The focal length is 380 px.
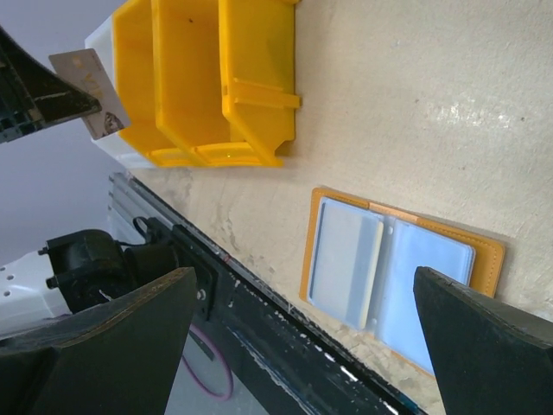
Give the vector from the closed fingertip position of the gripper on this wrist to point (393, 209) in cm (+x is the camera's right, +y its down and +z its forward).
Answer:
(7.3, -2.7, 11.5)

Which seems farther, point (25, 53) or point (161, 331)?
point (25, 53)

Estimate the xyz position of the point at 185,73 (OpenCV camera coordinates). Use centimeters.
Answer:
(-8.8, -13.1, 37.5)

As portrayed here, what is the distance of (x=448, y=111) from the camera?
8.98 inches

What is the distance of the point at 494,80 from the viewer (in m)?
0.206

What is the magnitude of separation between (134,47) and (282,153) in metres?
0.244

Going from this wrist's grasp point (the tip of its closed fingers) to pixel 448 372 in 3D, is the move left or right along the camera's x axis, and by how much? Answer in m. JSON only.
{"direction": "right", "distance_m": 0.040}

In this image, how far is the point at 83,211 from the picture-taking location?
730 millimetres

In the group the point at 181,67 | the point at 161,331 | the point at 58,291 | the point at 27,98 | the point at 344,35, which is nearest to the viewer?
the point at 161,331

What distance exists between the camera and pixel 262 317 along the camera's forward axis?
0.396 meters

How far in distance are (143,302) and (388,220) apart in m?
0.198

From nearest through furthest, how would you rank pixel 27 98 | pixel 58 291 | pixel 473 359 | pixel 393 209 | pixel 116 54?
pixel 473 359 → pixel 393 209 → pixel 27 98 → pixel 58 291 → pixel 116 54

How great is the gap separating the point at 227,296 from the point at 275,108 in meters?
0.233

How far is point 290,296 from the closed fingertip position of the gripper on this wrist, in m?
0.222

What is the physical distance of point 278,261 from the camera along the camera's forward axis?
0.372m

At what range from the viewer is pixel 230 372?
0.449 meters

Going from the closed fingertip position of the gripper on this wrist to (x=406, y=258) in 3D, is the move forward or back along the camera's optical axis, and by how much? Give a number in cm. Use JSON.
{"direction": "forward", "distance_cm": 10.1}

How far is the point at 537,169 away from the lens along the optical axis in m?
0.192

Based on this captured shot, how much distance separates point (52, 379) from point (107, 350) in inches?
0.69

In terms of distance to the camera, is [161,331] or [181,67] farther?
[181,67]

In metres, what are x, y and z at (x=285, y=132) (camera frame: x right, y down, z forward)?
(0.009, -0.065, 0.330)

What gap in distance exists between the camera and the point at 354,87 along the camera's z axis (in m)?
0.285

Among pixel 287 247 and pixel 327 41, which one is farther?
pixel 287 247

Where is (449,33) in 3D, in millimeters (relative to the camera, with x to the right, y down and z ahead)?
(108, -108, 224)

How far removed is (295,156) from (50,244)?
0.297 m

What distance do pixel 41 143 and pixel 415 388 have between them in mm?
663

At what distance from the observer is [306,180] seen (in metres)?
0.334
